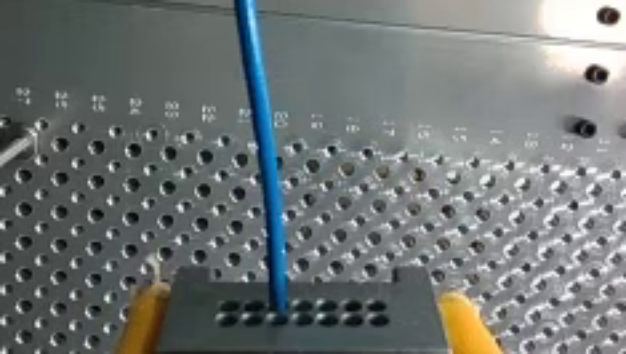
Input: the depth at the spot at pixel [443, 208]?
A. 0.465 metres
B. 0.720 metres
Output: A
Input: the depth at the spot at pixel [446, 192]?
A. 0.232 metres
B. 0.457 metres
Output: B
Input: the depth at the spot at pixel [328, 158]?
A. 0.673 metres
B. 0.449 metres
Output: B
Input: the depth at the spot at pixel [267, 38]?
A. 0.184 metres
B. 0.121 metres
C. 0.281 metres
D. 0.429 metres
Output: D
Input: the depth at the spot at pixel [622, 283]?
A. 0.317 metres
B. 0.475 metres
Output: B
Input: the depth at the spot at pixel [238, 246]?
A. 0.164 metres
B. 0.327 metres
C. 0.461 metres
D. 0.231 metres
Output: C
